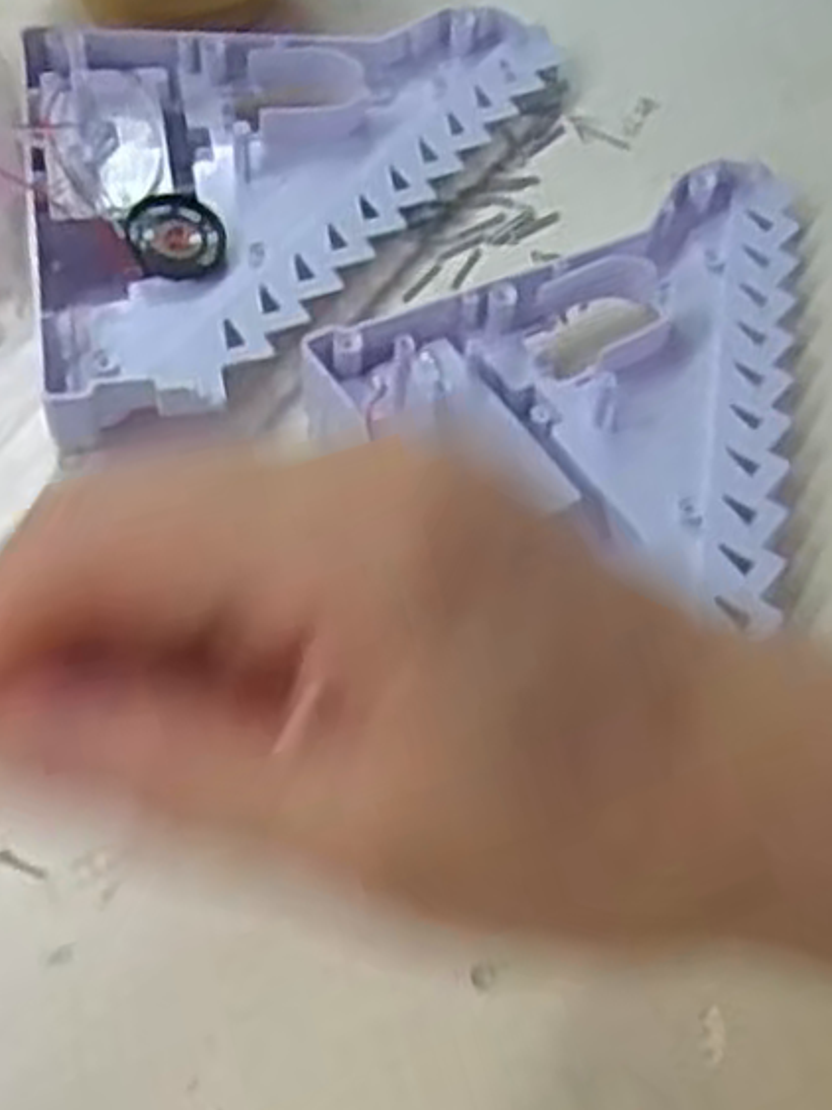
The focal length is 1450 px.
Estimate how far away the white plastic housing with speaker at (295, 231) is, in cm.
40.6
